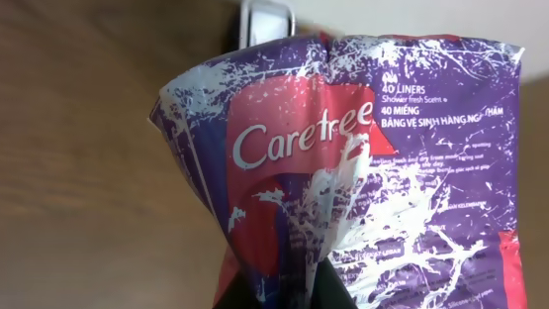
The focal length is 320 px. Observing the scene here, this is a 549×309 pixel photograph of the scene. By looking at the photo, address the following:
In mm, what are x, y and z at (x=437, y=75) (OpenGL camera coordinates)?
(46, 22, -89)

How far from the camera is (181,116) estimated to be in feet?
0.239

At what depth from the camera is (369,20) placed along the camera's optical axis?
0.607 metres

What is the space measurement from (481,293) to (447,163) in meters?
0.042

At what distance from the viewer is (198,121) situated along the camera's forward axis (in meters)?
0.071

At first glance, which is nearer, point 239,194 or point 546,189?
point 239,194

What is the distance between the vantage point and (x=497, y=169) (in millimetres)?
95

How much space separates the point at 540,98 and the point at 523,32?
0.819ft

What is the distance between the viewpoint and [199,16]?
1.592 ft

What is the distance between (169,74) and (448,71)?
418mm

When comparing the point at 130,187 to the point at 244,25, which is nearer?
the point at 130,187

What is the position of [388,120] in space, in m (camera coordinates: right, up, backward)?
(0.030, 0.009, -0.084)

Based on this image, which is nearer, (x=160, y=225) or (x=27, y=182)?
(x=27, y=182)

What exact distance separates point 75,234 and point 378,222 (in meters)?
0.383

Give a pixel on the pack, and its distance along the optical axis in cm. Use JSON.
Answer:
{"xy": [381, 173], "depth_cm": 8.6}

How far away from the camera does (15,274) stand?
13.20 inches

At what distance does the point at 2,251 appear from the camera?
333 millimetres

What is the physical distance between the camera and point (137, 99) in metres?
0.423
